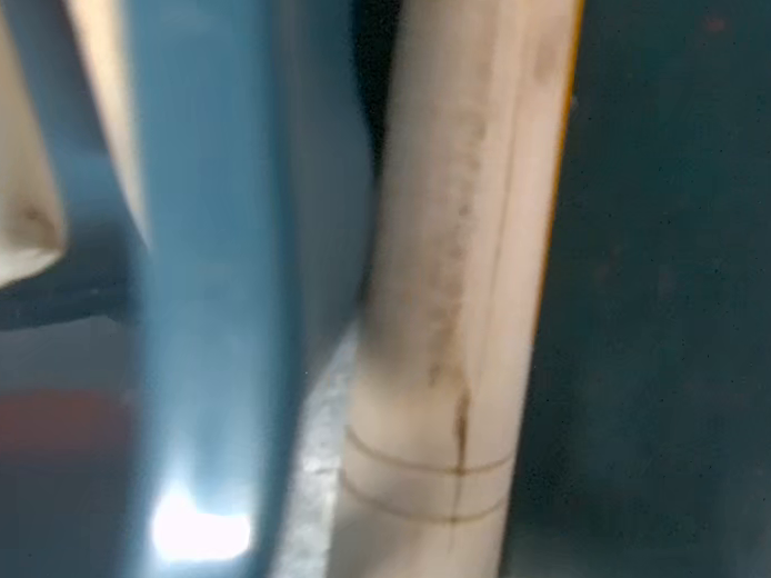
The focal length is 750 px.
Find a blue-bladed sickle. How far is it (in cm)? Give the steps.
Pixel: (463, 165)
Endpoints: (379, 197), (553, 218)
Size in the image = √((553 − 379)² + (218 − 197)²) = 175 px
Real size ≈ 2.2 cm
Depth = focal length × real size / size in the image = 750 × 2.2 / 175 = 9.4 cm
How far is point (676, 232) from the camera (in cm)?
11.0
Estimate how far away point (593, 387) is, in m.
0.115
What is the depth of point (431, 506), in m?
0.093
